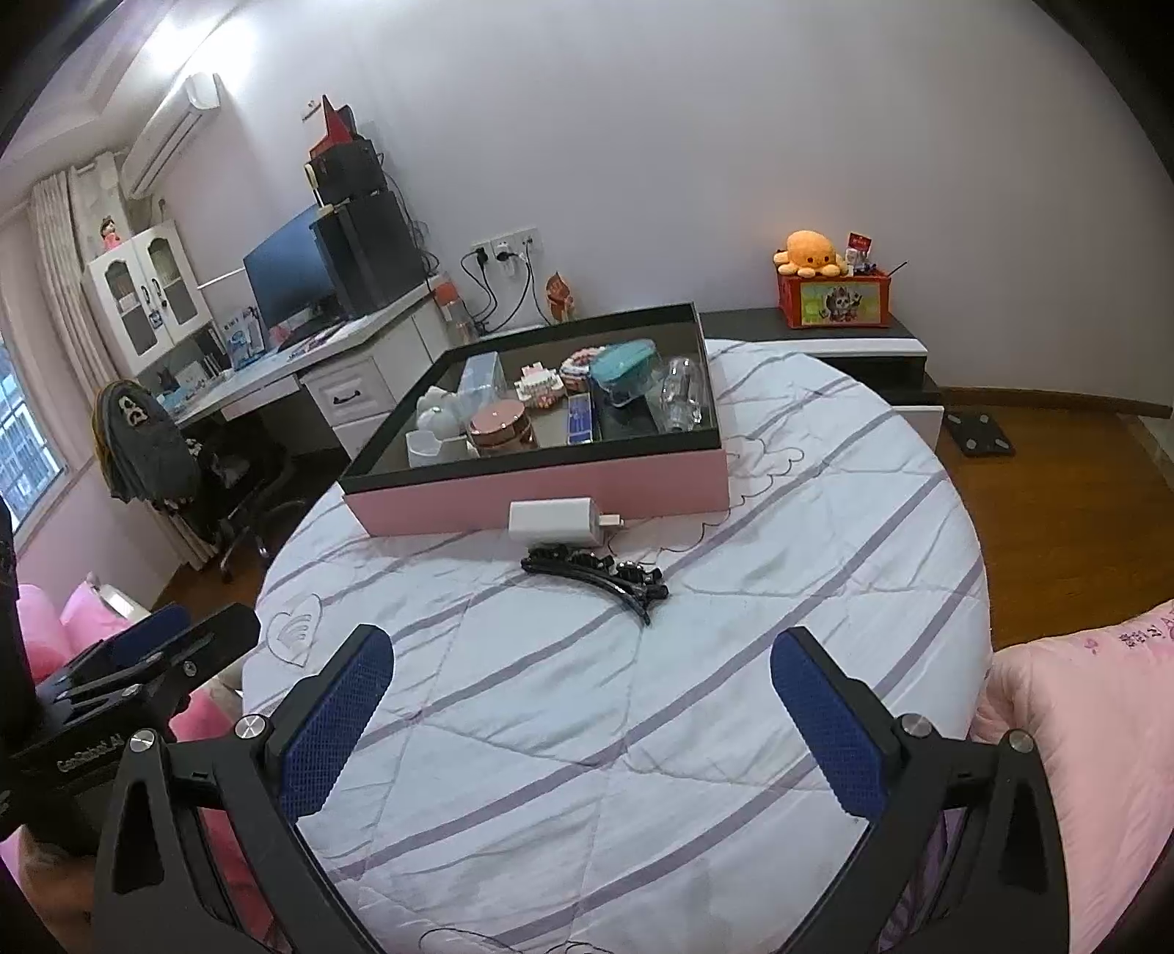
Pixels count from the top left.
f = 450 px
> Put a dot at the midpoint of the orange plush octopus and the monitor: is the orange plush octopus to the dot's left or right?
right
> If both were the same real size, which would look smaller in the photo: the black hair clip or the orange plush octopus?
the orange plush octopus
> To place a cup beside the white charger on the side away from the monitor, should it go left or right of the white charger in the image?
right
> Would it be wrong to deny that the black hair clip is to the right of the orange plush octopus, from the camera's perspective?
no
> To focus on the black hair clip instead of the orange plush octopus, should a photographer set the lens farther or nearer?
nearer
